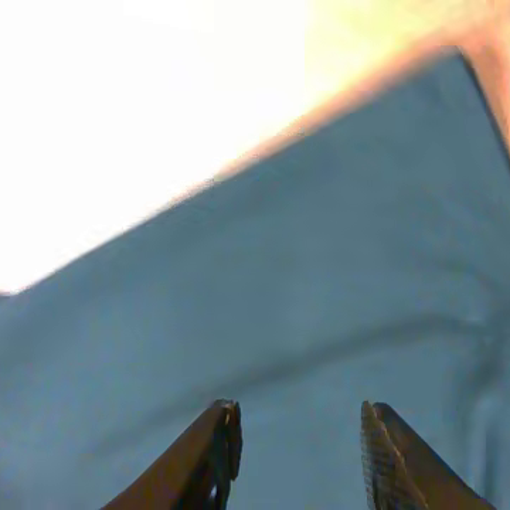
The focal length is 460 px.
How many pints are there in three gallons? 24 pints
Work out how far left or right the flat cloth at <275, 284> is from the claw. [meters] 0.014 to the left
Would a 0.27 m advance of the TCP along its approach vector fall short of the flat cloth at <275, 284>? no
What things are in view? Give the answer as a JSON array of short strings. ["blue-grey cloth-like sheet", "two dark gripper fingers", "bright white and orange background"]
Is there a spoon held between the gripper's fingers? No, there's no spoon between the fingers.
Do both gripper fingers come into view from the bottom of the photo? Yes, both do.
